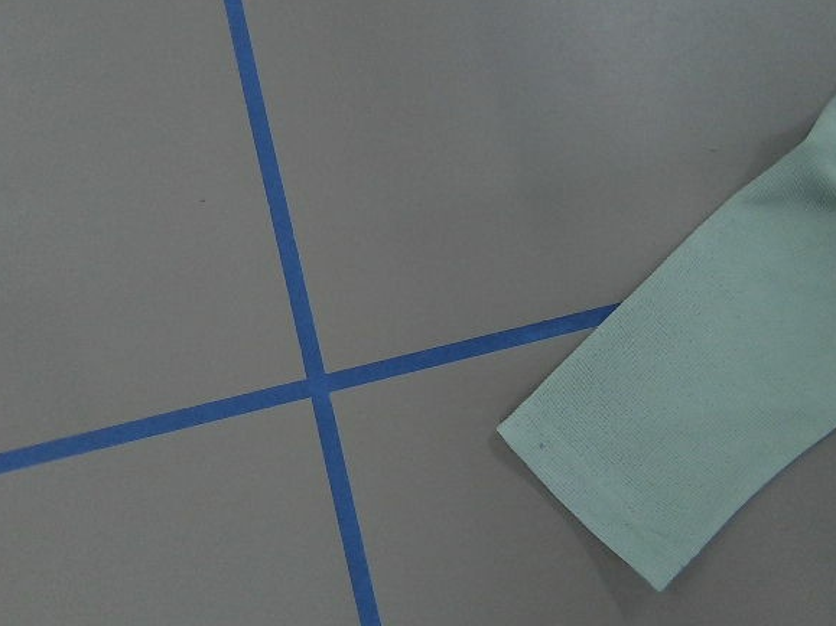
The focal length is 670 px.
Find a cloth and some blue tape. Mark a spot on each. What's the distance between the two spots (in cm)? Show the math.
Cloth: at (747, 348), depth ≈ 38.2 cm
Blue tape: at (353, 377), depth ≈ 36.2 cm
Offset in the image plane ≈ 22.3 cm
Depth offset = 38.2 - 36.2 = 2.0 cm
Distance = sqrt(offset in the image plane^2 + depth offset^2) = sqrt(22.3^2 + 2.0^2) = 22.4 cm
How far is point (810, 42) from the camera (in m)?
0.420
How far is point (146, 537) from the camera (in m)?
0.341
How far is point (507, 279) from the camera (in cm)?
37.8
